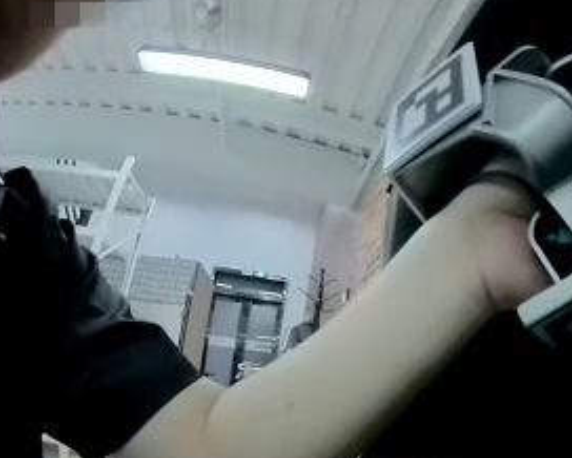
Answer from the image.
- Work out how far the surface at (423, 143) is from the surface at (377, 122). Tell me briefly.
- Estimated: 2801 mm.
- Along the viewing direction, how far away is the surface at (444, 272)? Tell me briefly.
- It's roughly 134 mm from the lens.
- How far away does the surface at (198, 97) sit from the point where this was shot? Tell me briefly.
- Its depth is about 2946 mm.
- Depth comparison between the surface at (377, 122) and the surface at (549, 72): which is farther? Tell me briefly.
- The surface at (377, 122) lies farther out.
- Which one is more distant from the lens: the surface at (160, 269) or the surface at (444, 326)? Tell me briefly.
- The surface at (160, 269) sits farther back.
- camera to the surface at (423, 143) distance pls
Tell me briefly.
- Approximately 142 mm.
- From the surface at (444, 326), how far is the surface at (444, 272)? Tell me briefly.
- About 27 mm apart.
